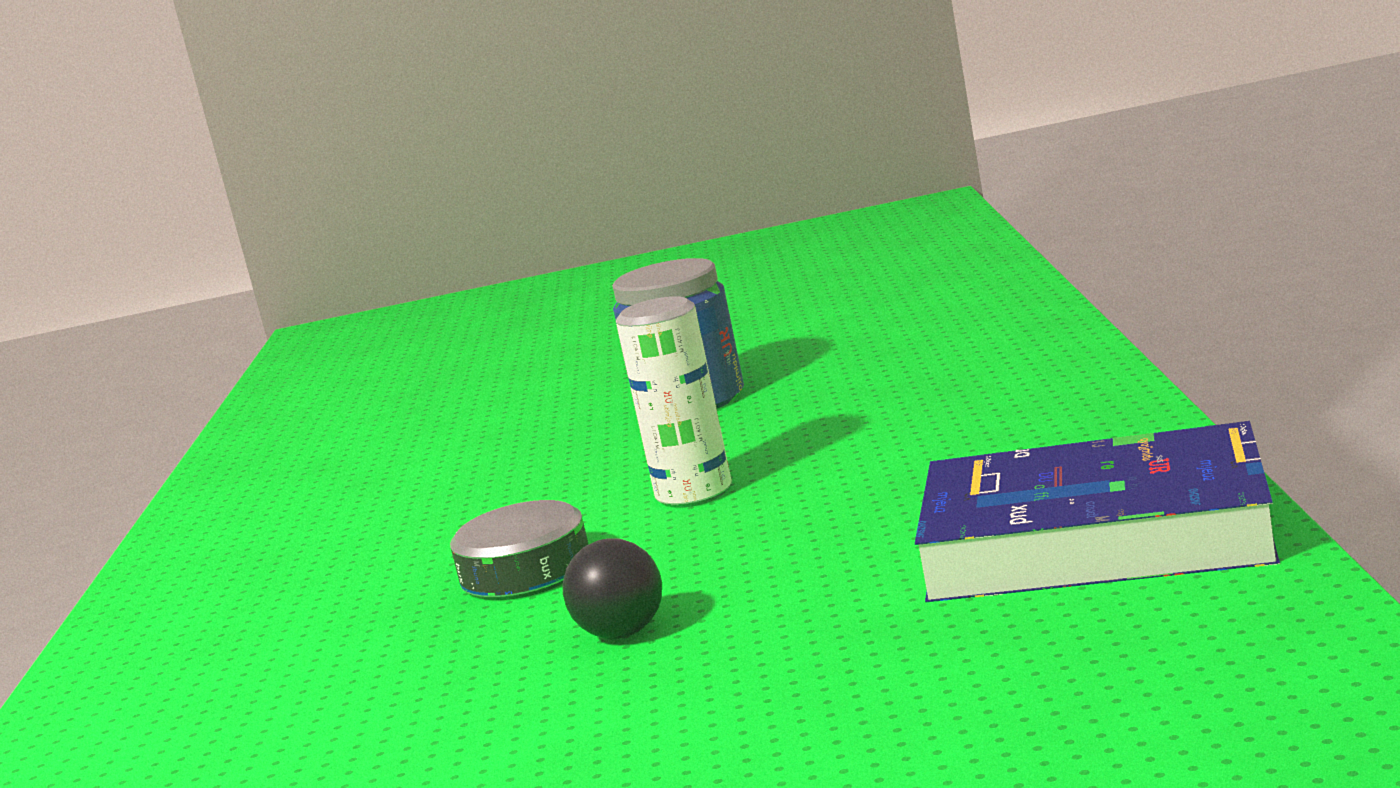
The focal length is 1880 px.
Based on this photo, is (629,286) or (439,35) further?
(439,35)

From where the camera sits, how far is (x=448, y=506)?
1359mm

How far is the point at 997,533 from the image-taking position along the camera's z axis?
1012 millimetres

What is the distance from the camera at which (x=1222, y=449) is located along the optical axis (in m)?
1.063

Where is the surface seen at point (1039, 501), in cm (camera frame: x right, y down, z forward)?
(18.9, 6.0, 104.3)

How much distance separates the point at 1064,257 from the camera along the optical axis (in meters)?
4.140

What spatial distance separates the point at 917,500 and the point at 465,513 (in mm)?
341

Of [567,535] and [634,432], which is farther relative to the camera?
[634,432]

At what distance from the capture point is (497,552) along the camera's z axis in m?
1.150

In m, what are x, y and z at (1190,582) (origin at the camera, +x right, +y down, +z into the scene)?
(0.258, 0.099, 0.989)

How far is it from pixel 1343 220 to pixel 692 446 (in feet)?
10.091

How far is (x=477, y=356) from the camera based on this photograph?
5.802ft

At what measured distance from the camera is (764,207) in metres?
2.054

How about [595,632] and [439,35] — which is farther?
[439,35]

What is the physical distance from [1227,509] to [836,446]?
0.375 m

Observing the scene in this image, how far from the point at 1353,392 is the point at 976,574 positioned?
2149 mm

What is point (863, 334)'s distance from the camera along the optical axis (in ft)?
5.159
